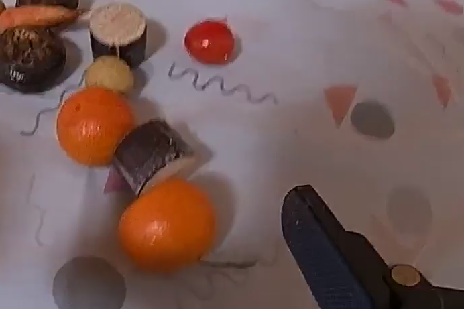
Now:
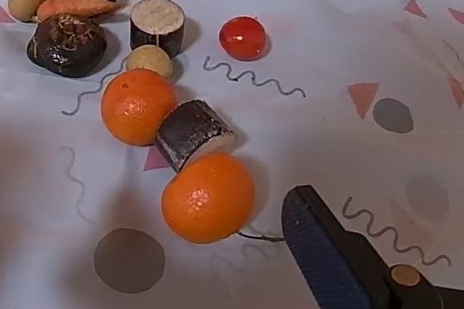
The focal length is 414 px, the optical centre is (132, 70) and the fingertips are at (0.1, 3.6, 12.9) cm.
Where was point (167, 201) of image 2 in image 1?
[122, 231]
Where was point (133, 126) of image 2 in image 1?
[89, 150]
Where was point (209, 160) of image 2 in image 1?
[166, 187]
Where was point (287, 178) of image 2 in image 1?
[260, 194]
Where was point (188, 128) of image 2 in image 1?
[145, 152]
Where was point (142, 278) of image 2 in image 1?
[102, 308]
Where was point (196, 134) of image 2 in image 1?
[153, 158]
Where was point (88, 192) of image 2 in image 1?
[47, 218]
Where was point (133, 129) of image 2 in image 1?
[89, 153]
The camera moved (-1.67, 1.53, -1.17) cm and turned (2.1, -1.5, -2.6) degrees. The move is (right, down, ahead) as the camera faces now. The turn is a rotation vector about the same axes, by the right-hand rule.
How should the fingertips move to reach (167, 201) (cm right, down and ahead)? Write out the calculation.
Match in image 1: (122, 231)
Lens distortion: too large to triangulate
Depth by eye ≈ 16.6 cm
Right of the camera ≈ 1.5 cm
Down from the camera ≈ 5.5 cm
From the fingertips = (right, down, depth) - fingertips = (1.5, 5.5, 16.6) - (0.1, 3.6, 12.9) = (1.4, 1.9, 3.7) cm
Between the fingers? no
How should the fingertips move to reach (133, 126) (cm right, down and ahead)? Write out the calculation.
Match in image 1: (89, 150)
Lens distortion: small
With the camera's turn undone = (89, 150) rotated by (-2.1, 1.5, 2.6) degrees = (96, 164)
Disparity in y = 164 - 126 = 38 px
Pixels from centre = 164 - 70 = 94 px
Depth = (focal length * move down - pixels from centre * move ahead) / disparity = (414 * 1.53 - 94 * (-1.17)) / 38 = (633.42 - (-109.98)) / 38 = 743.4 / 38 = 19.6 cm
Right of the camera = (x - centre x) * depth / focal length = (133 - 132) * 19.6 / 414 = 0.0 cm
Down from the camera = (y - centre y) * depth / focal length = (126 - 70) * 19.6 / 414 = 2.7 cm
From the fingertips = (right, down, depth) - fingertips = (0.0, 2.7, 19.6) - (0.1, 3.6, 12.9) = (-0.1, -0.9, 6.7) cm
Between the fingers? no
